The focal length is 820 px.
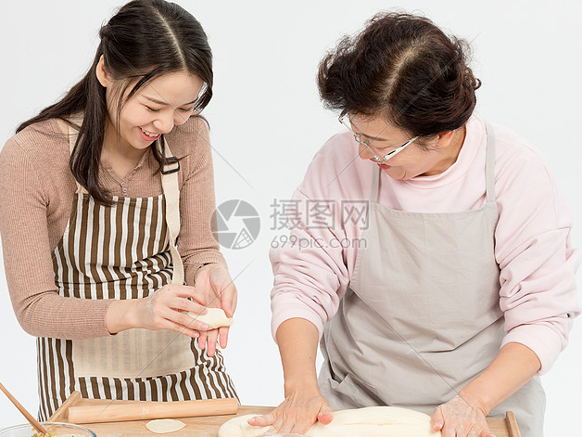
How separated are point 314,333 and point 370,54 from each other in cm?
63

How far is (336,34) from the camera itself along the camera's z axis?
3.88 metres

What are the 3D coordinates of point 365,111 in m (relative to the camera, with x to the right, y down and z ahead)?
(0.15, -0.22, 1.70)

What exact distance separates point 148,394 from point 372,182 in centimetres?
80

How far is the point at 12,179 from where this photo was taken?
1.85 m

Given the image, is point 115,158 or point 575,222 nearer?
point 115,158

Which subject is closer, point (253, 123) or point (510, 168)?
point (510, 168)

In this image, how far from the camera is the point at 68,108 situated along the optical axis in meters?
2.00

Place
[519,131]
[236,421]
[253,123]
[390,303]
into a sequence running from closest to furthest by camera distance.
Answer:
[236,421], [390,303], [253,123], [519,131]

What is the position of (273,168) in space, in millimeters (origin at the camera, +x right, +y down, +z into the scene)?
(-48, -139, 2286)

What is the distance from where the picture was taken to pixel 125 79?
5.93 ft

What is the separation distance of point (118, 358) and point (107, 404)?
1.22ft

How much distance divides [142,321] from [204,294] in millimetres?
207

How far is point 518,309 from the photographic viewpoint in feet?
5.86

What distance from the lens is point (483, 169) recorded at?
1868 mm

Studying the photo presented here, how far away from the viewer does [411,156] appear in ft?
5.84

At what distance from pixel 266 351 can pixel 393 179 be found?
216 centimetres

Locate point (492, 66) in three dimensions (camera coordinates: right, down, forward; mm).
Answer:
(972, -733, 3961)

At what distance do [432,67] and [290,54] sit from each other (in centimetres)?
200

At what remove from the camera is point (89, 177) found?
194 cm

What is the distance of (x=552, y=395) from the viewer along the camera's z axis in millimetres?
3661

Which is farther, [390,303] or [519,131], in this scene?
[519,131]

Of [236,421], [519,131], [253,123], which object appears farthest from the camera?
[519,131]
